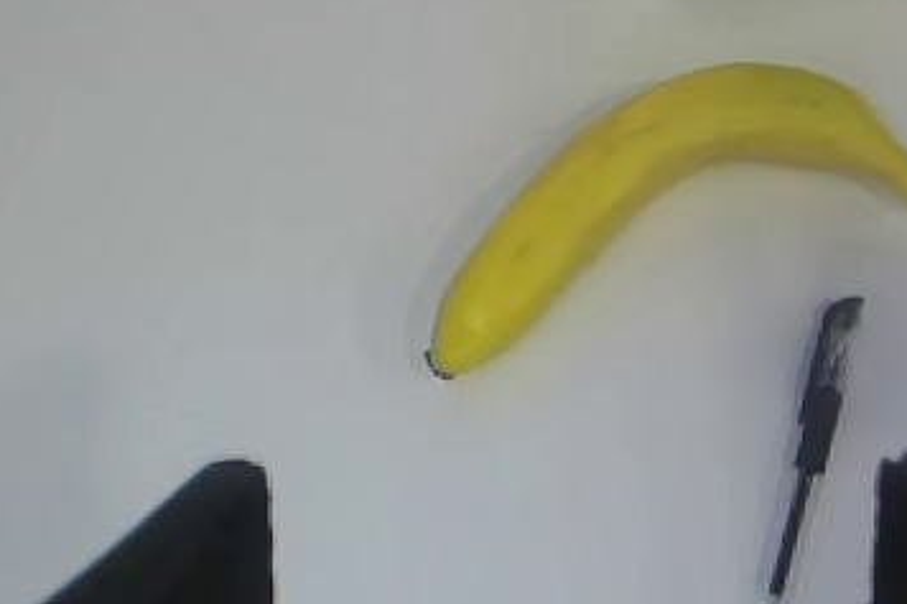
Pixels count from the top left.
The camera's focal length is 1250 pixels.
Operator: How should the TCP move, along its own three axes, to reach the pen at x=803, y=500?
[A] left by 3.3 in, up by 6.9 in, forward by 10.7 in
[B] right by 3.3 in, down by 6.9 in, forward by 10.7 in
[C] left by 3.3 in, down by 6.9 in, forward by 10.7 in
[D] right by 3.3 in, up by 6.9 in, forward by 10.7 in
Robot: B
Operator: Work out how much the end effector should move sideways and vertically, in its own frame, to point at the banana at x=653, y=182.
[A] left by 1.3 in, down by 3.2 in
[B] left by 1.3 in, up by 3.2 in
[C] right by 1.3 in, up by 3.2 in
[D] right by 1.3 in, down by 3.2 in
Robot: D
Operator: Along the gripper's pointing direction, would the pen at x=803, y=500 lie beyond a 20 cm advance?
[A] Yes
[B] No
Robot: A
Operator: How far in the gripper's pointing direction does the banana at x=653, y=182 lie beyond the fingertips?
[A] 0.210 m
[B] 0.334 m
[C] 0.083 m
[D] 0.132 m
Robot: B
